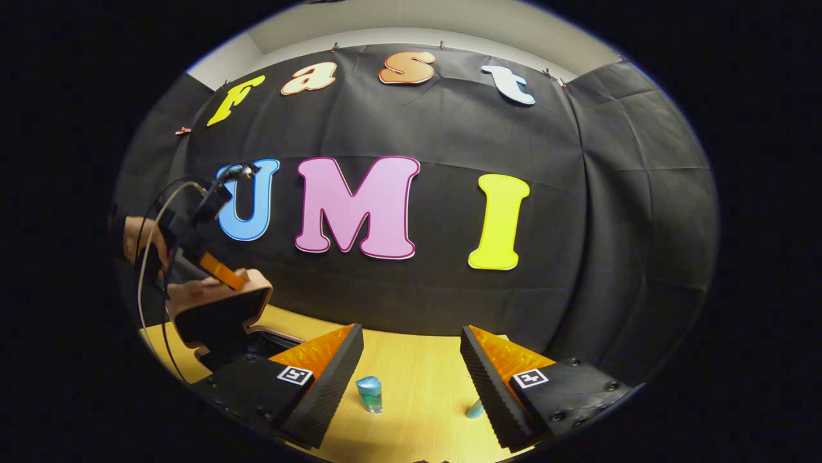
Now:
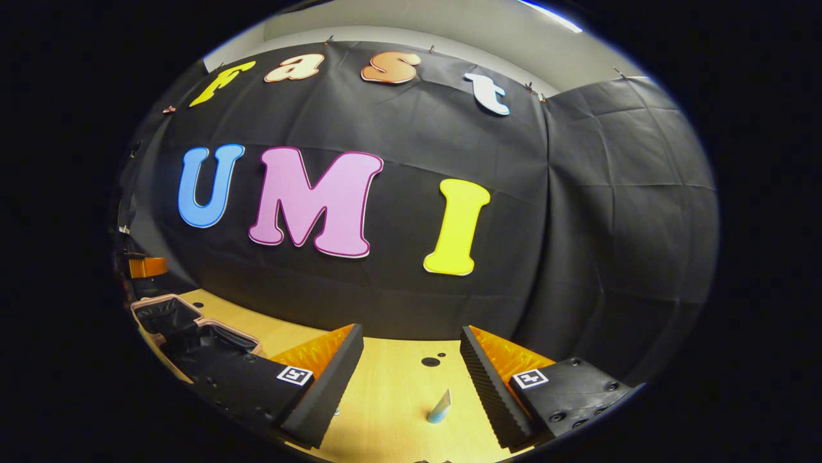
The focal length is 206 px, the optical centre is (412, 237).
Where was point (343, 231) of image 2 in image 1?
[387, 234]
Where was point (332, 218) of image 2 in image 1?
[376, 223]
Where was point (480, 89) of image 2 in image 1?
[501, 80]
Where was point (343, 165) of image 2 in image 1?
[380, 170]
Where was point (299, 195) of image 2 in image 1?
[341, 203]
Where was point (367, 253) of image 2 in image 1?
[412, 254]
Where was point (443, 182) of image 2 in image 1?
[481, 178]
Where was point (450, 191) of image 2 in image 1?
[489, 186]
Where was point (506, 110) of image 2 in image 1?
[531, 99]
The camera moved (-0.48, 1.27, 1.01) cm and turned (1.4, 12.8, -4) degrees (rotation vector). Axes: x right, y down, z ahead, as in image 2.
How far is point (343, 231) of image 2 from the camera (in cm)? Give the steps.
Match in image 1: (387, 234)
Lens distortion: small
Corrected for the turn = (387, 234) rotated by (-1.4, -12.8, 4) degrees = (338, 236)
Shift in x = 338 - 343 = -5 px, too small to triangulate
Depth by eye ~ 50.9 cm
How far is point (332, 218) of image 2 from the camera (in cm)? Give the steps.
Match in image 1: (376, 223)
Lens distortion: small
Corrected for the turn = (376, 223) rotated by (-1.4, -12.8, 4) degrees = (327, 223)
Shift in x = 327 - 332 = -5 px, too small to triangulate
Depth by eye ~ 49.8 cm
